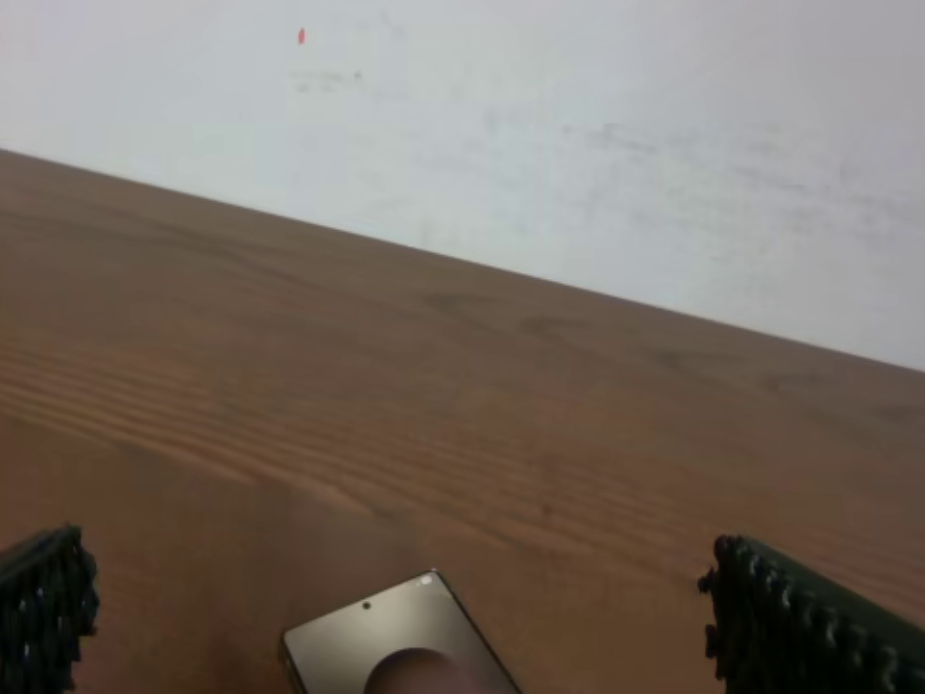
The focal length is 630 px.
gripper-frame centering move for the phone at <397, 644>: Left 6 mm / down 148 mm.
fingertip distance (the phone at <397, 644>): 181 mm.
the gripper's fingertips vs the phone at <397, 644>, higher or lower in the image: Higher.
